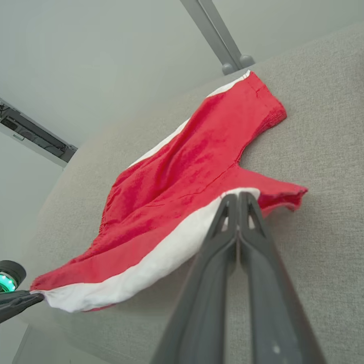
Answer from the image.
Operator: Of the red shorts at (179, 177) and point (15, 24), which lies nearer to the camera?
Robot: the red shorts at (179, 177)
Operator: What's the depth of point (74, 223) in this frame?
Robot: 537 mm
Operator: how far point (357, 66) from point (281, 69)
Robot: 125 mm
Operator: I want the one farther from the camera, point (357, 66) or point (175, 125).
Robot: point (175, 125)
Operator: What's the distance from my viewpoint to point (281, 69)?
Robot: 381 mm
